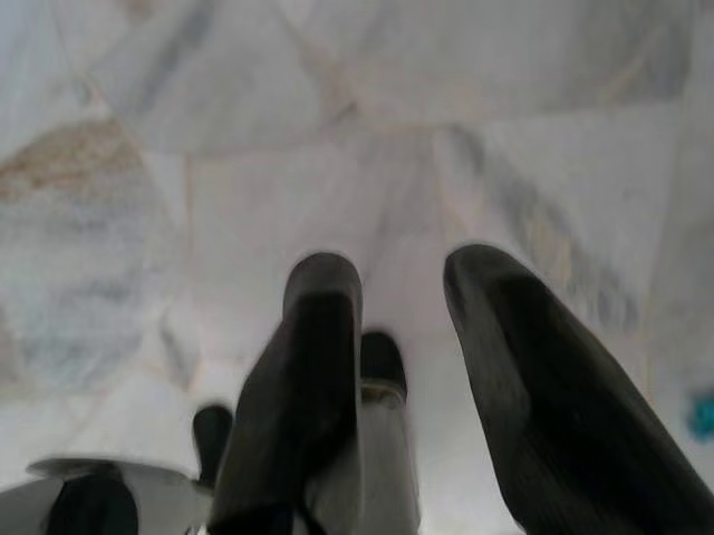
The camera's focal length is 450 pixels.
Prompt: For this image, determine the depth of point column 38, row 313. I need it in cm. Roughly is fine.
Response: Maybe 69 centimetres.

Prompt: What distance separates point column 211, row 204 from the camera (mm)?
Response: It's roughly 669 millimetres from the lens.

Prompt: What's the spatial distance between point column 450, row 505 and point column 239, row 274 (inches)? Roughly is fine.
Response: 17 inches

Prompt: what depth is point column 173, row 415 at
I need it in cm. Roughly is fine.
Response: 66 centimetres, roughly.

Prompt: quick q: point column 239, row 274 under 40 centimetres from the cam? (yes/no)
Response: no

